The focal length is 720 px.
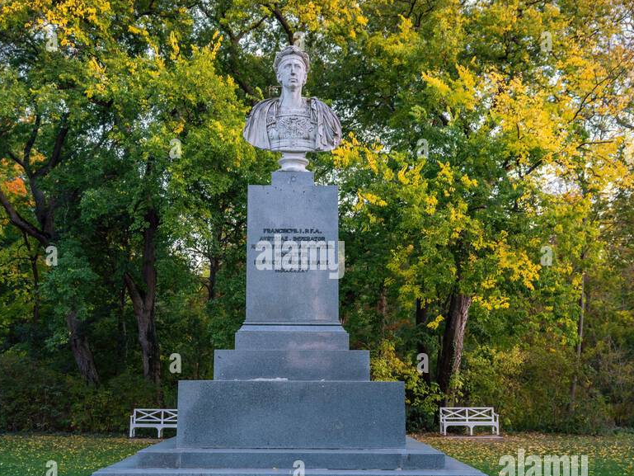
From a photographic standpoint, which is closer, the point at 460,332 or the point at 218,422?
the point at 218,422

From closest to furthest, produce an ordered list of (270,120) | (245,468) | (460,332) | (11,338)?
(245,468) → (270,120) → (460,332) → (11,338)

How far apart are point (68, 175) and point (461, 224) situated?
1166cm

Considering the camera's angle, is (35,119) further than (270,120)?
Yes

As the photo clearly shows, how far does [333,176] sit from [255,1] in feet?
18.5

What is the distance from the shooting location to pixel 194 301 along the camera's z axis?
1118 inches

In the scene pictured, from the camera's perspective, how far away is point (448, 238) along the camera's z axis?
720 inches

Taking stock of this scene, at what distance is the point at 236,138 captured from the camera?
62.0 feet

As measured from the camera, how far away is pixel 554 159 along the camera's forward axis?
1988cm

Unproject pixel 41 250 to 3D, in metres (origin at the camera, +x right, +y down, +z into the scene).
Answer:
(-10.11, 0.46, 26.24)

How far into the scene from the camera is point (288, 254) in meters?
11.3

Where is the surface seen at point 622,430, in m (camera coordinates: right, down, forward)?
(9.39, 5.92, 21.98)

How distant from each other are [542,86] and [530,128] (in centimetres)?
332

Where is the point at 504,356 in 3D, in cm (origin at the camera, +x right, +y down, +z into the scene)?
(586, 371, 2237)

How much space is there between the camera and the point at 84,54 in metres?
20.7

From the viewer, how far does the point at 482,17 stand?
21.5 metres

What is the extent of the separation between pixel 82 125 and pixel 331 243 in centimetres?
1396

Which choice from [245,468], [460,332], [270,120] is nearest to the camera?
[245,468]

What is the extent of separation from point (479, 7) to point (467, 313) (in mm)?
9247

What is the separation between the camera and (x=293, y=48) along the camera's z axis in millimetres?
12439

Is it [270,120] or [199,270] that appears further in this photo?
[199,270]

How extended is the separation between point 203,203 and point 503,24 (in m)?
9.98

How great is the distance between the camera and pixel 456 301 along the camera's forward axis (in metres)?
22.3
